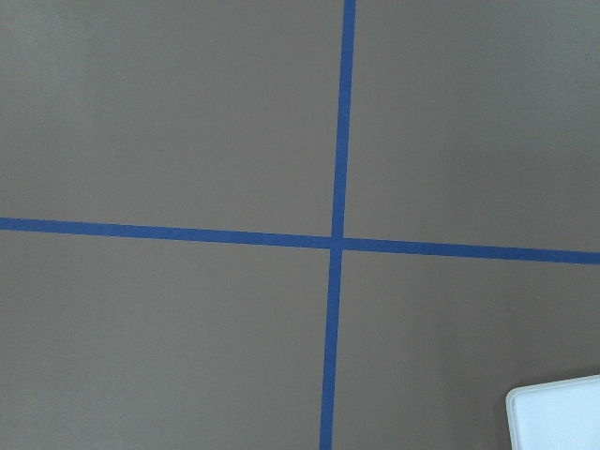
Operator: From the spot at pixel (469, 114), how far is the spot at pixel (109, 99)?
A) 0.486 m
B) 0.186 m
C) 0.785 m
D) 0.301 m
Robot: D
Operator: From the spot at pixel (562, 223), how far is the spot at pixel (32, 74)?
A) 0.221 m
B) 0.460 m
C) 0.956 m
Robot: B
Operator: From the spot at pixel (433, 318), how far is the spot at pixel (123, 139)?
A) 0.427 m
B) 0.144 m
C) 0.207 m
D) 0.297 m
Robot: D
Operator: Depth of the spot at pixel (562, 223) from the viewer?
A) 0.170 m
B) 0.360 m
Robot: B
